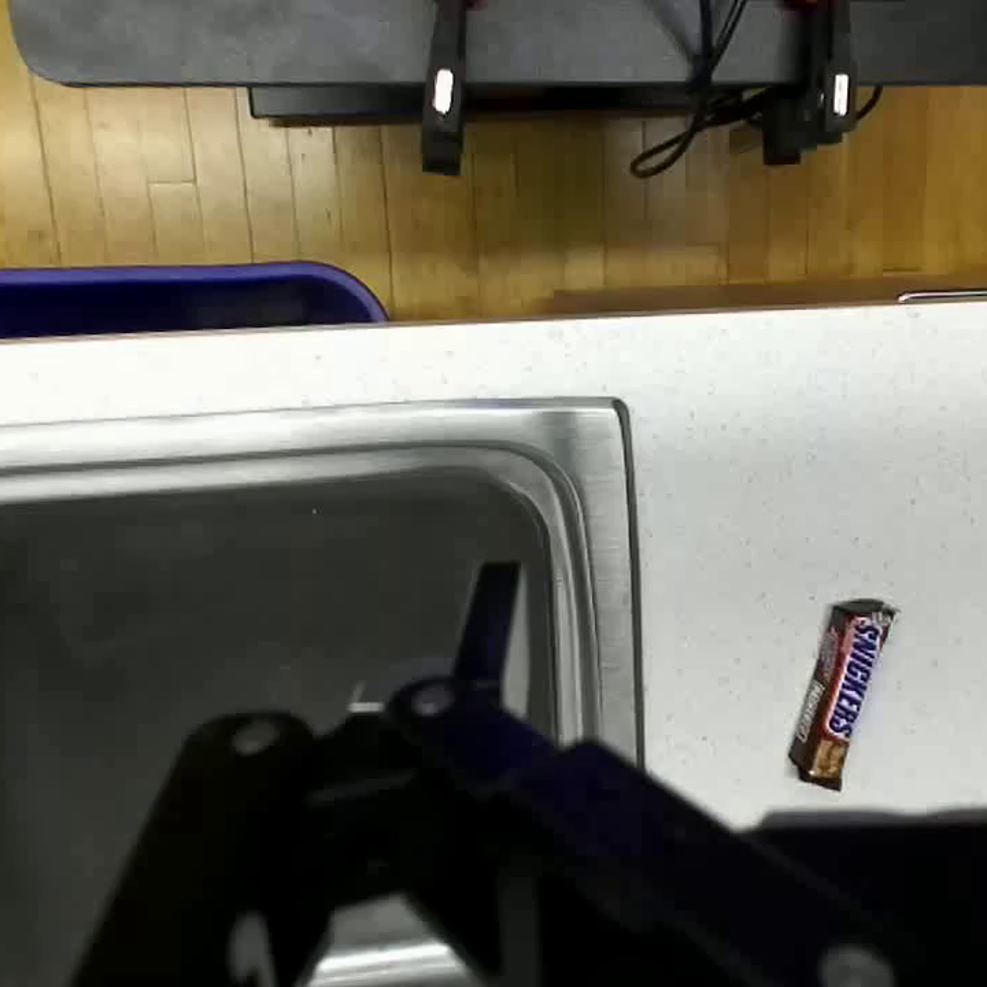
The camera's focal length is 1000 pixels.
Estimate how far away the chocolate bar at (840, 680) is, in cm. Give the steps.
Actual size: about 12.0 cm
Edge pixels: (808, 780), (867, 599)
Size in the image = sqrt((867 - 808)^2 + (780 - 599)^2) = 190 px
Distance = focal length * actual size / size in the image = 1000 * 12.0 / 190 = 63.2 cm
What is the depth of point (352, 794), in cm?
10.5
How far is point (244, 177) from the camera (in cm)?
131.3
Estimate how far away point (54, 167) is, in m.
1.275
